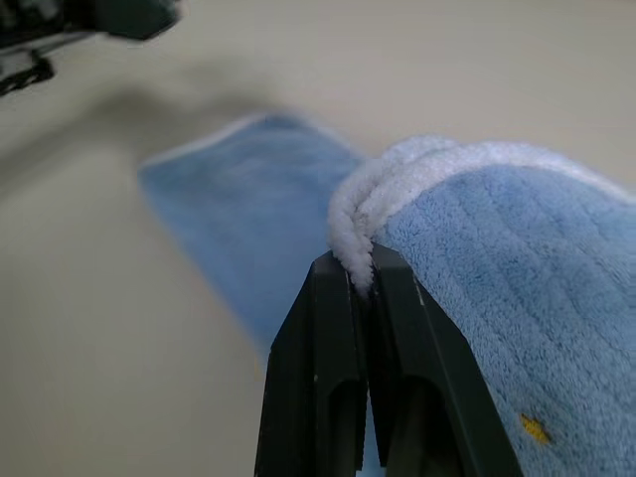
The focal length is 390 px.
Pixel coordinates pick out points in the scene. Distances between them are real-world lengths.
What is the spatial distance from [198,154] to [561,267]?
0.711 ft

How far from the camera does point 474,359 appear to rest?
63 mm

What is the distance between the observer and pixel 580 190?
4.62 inches

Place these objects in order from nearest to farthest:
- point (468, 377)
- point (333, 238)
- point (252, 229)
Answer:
point (468, 377)
point (333, 238)
point (252, 229)

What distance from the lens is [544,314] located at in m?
0.093

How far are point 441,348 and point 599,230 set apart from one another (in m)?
0.077

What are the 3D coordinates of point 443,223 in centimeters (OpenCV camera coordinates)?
(3.4, -0.4, 10.5)

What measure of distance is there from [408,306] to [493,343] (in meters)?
0.035

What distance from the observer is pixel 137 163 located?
0.261 meters

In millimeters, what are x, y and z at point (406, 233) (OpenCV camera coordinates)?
(24, -1, 101)

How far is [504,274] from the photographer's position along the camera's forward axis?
100 mm

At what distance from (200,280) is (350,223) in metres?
0.119

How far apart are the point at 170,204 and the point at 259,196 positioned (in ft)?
0.186

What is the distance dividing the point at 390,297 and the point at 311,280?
1.6 cm

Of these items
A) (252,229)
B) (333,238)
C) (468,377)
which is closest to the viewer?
(468,377)

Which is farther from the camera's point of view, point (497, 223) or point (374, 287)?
point (497, 223)

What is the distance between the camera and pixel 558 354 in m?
0.087

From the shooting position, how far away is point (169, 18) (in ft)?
0.532

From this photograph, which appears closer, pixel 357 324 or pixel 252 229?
pixel 357 324

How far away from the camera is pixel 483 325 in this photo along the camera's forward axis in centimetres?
9.2

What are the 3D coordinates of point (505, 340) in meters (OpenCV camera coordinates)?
(0.044, 0.024, 0.090)

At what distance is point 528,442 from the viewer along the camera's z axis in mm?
78
